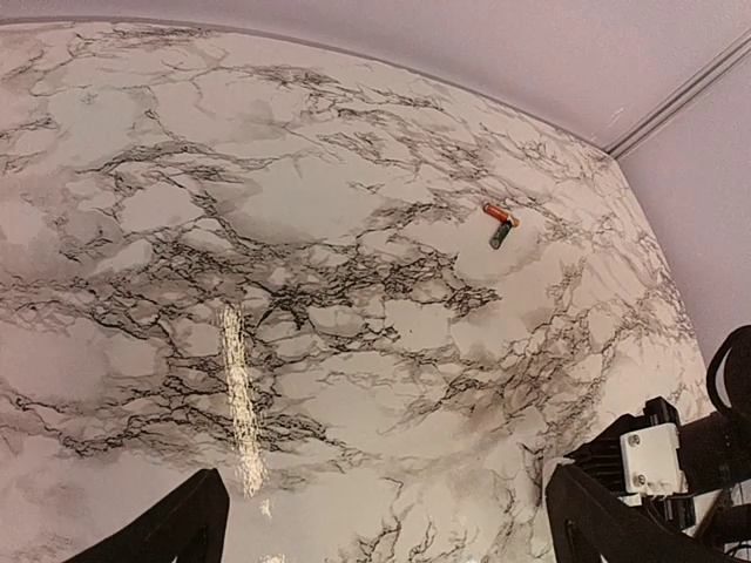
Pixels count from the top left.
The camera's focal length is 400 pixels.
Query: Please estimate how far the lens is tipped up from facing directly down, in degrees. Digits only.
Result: 38
